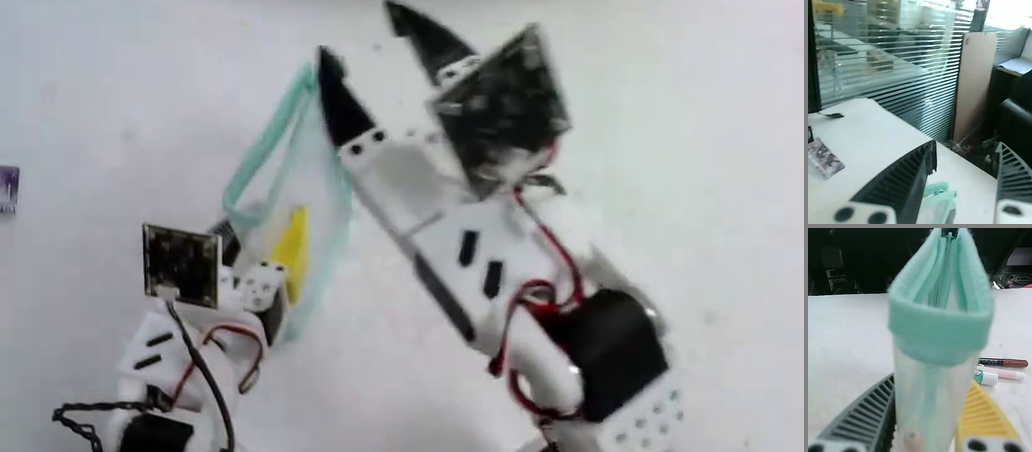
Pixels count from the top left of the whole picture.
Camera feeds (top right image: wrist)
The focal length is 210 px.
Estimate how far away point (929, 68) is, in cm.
109.7
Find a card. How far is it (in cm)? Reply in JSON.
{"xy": [819, 156], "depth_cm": 47.8}
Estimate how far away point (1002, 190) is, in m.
0.088
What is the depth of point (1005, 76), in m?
1.592
